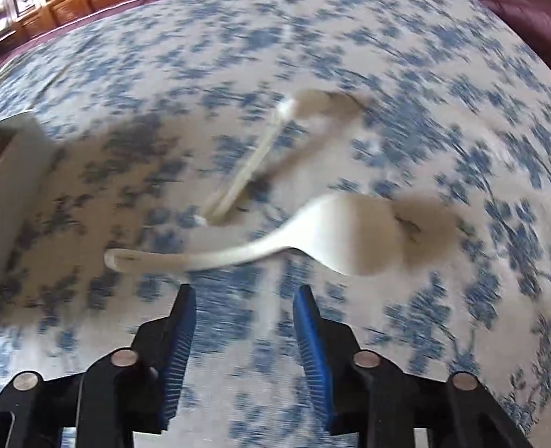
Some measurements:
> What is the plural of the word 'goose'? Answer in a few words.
Geese
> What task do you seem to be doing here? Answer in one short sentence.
I seem to be reaching to pick up a white spoon.
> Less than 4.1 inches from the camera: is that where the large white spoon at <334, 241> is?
nope
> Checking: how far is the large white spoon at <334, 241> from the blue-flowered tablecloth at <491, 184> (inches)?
approximately 5.1 inches
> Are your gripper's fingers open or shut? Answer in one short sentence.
The gripper's fingers are open.
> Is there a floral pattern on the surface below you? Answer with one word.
Yes
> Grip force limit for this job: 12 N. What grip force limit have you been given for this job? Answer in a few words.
12 N
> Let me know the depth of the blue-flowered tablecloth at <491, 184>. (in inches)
approximately 7.7 inches
